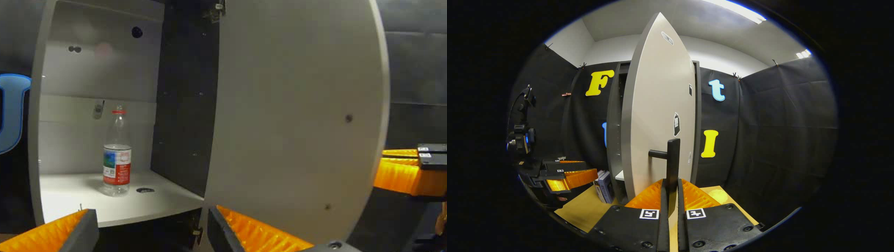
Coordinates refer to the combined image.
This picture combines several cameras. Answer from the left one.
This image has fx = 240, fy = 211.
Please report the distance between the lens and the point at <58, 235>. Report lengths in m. 0.094
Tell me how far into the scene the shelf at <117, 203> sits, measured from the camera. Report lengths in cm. 43.4
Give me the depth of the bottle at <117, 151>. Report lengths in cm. 46.0
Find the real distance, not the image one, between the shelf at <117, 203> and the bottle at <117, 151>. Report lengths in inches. 5.1
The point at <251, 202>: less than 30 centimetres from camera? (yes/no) No.
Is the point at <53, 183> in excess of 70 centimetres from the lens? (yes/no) No.
